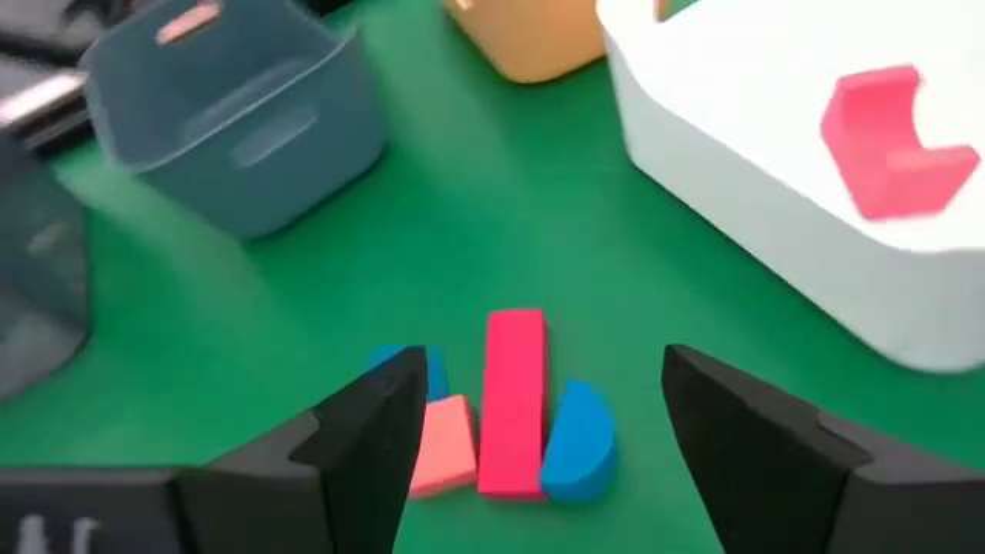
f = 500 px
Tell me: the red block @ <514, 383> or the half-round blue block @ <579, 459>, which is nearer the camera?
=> the half-round blue block
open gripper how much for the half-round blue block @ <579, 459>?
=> 2.2 centimeters
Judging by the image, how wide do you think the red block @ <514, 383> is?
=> 2.4 centimeters
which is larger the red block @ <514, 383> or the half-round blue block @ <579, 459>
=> the red block
